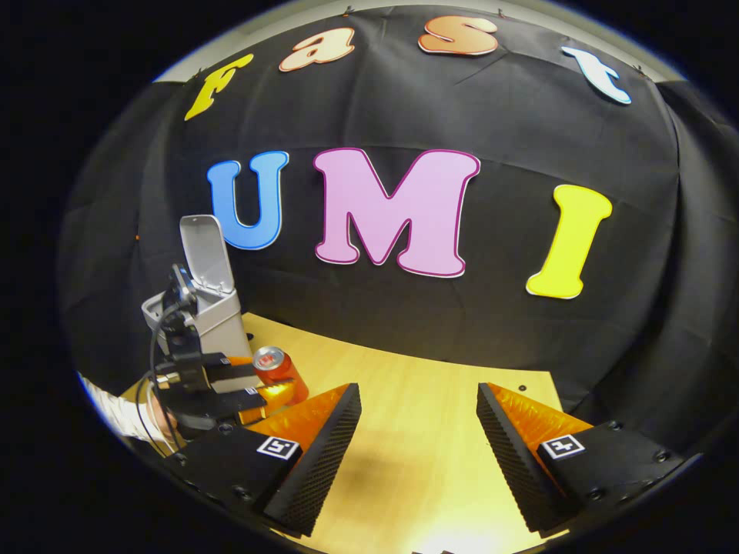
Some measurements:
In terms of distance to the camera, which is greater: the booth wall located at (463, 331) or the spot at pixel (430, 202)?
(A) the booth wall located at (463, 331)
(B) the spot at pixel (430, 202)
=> A
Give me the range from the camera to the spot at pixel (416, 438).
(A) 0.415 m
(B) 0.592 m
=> A
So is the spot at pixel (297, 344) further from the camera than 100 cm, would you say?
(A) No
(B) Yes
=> A
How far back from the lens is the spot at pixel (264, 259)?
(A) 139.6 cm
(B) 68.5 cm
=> B
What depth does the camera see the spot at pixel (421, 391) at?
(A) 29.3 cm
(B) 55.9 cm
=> B
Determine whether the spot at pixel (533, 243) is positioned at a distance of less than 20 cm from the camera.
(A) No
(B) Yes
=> A
